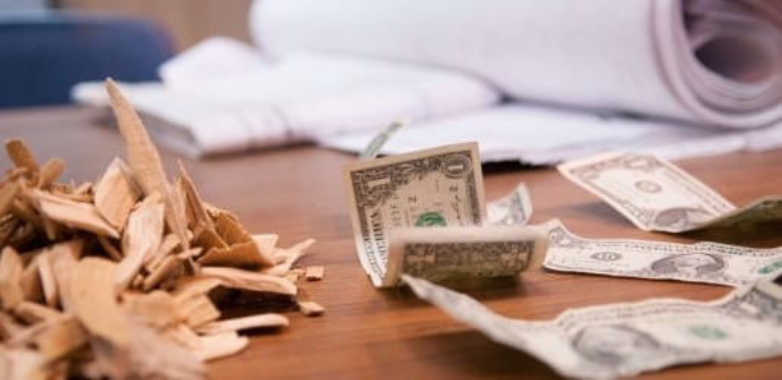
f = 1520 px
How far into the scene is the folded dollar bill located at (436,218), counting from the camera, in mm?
approximately 692 mm
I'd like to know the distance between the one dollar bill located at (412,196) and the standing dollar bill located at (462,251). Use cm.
approximately 7.0 cm
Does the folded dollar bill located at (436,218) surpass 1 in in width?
yep
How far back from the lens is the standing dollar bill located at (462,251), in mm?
approximately 631 mm
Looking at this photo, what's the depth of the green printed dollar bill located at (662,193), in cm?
approximately 78.3 cm
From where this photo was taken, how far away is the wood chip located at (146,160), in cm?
approximately 65.8 cm
